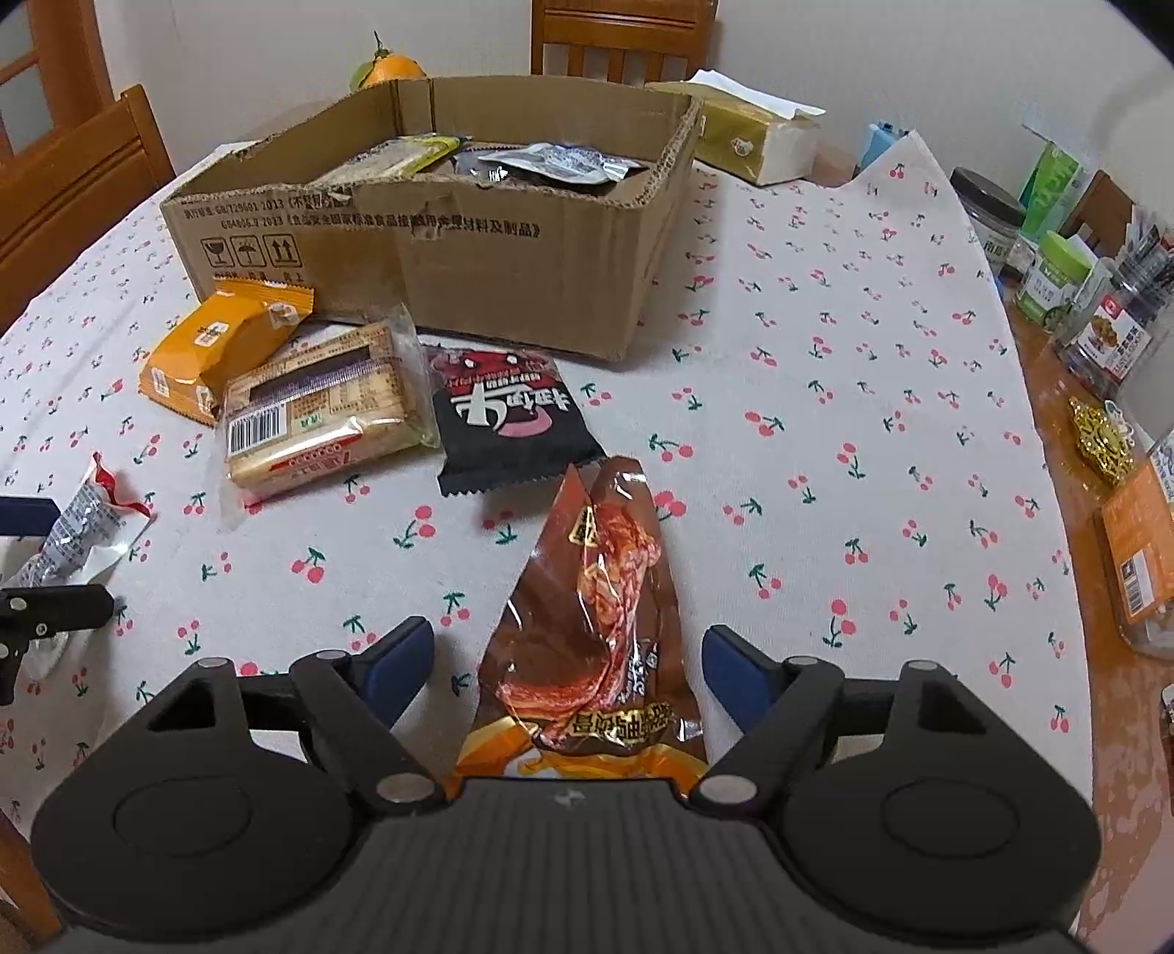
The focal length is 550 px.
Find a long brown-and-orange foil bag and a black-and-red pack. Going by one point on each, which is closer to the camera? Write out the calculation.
Long brown-and-orange foil bag: at (585, 687), depth ≈ 12.3 cm
Black-and-red pack: at (507, 415), depth ≈ 18.1 cm
Compare the depths: 12.3 < 18.1
Closer: long brown-and-orange foil bag
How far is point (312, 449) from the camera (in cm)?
17.7
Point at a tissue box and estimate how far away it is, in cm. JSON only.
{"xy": [752, 144], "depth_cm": 34.0}
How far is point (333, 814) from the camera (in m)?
0.049
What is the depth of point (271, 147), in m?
0.253
